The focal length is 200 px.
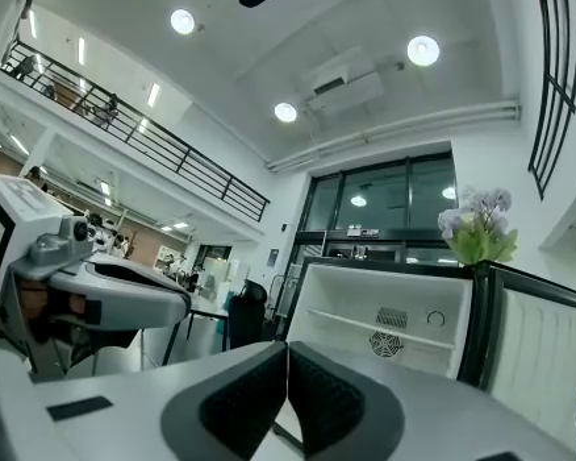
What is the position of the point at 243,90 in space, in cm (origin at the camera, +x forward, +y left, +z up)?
(408.1, 101.8, 327.2)

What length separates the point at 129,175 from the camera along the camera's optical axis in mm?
3487

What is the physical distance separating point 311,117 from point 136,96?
13.564 ft

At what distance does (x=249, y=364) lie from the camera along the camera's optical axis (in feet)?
0.251

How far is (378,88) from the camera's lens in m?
3.206

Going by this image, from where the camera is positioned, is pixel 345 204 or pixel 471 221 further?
pixel 345 204

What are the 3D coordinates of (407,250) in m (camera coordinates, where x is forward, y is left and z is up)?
(3.137, -2.081, -0.334)

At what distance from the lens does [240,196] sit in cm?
503.7

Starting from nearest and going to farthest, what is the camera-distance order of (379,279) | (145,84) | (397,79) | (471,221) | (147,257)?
(471,221)
(379,279)
(397,79)
(145,84)
(147,257)

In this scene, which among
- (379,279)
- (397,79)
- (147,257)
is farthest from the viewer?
(147,257)

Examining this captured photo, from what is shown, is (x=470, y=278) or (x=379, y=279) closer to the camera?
(x=470, y=278)

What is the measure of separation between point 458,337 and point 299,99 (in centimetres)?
495.6

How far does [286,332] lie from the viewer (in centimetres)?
48.6

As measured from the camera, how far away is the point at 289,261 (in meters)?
4.628

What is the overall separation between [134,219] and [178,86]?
3.862m

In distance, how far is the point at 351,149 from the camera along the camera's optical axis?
4.494 meters

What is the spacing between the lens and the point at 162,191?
3749mm

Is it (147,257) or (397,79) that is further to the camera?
(147,257)

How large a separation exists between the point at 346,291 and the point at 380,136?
4354 mm

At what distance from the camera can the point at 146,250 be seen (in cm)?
528.3

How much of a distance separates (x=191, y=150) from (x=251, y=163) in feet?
5.735

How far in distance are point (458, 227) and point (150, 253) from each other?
6.851 metres

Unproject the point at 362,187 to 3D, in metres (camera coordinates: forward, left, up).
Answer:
(4.327, -1.686, 0.989)
